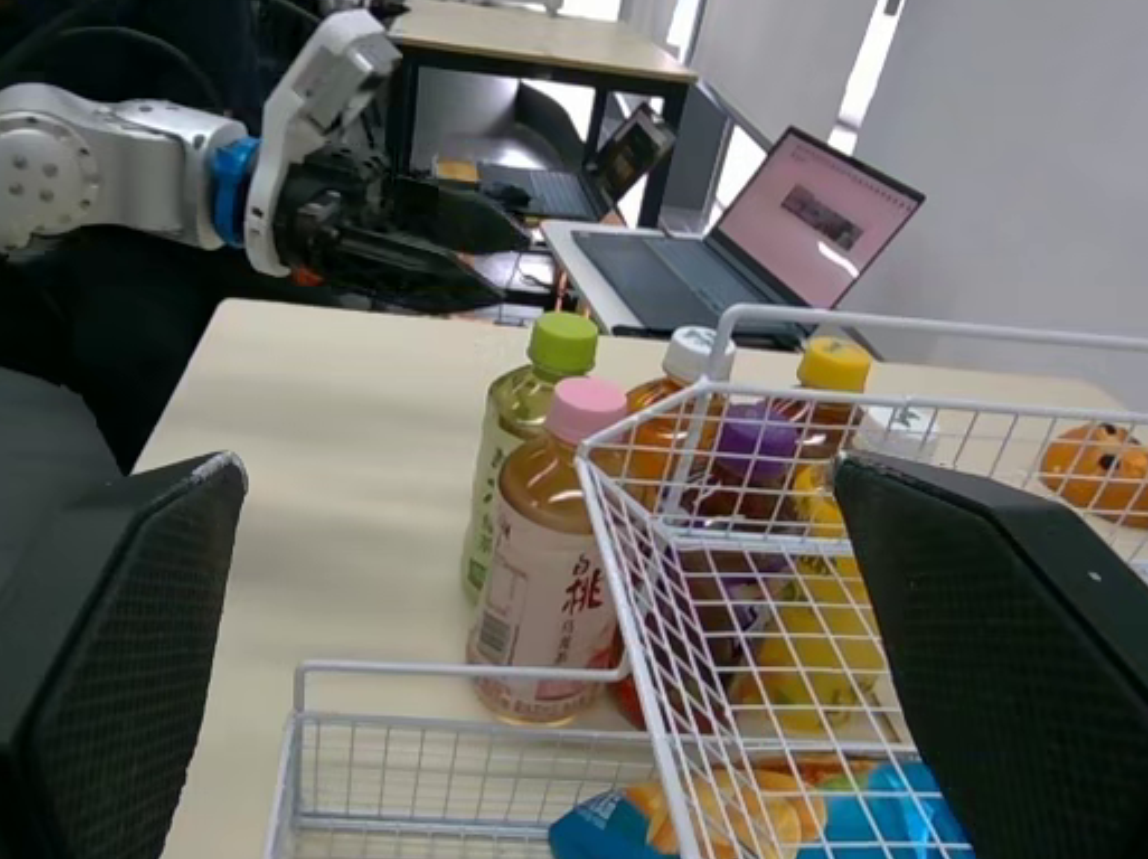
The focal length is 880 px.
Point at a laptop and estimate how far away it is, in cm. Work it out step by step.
Position in the image: (815, 215)
Edges: (628, 306), (893, 179)
Apparent span = √((893 − 628)² + (306 − 179)²) = 294 px
Real span ≈ 34.9 cm
Depth = focal length × real span ÷ apparent span = 880 × 34.9 ÷ 294 = 104.5 cm
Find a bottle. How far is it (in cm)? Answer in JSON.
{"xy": [567, 338], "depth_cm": 37.6}
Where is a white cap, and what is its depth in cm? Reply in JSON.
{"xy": [690, 347], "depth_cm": 38.2}
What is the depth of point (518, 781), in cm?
35.7
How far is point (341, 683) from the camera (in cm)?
38.9
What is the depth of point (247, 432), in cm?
55.2
